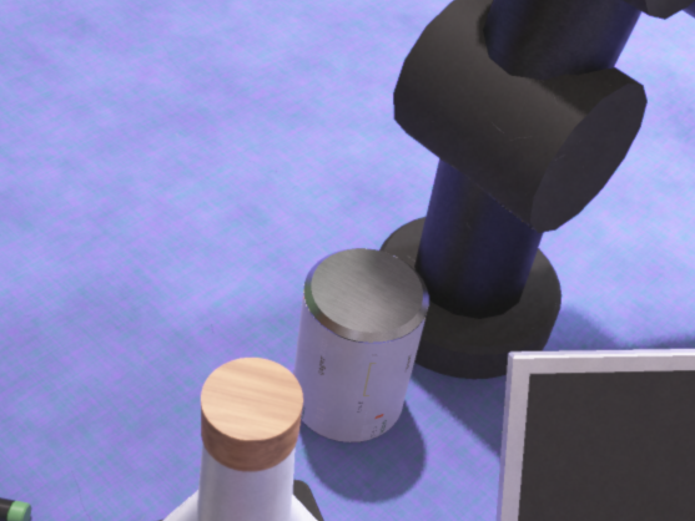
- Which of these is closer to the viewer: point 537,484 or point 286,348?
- I'd say point 537,484.
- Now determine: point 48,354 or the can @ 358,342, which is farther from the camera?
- point 48,354
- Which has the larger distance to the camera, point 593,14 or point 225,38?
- Looks like point 225,38.
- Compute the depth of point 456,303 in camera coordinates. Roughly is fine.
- Point 456,303 sits about 684 mm away.
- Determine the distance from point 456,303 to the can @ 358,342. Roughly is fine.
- About 129 mm apart.
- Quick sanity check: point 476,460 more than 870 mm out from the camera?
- no
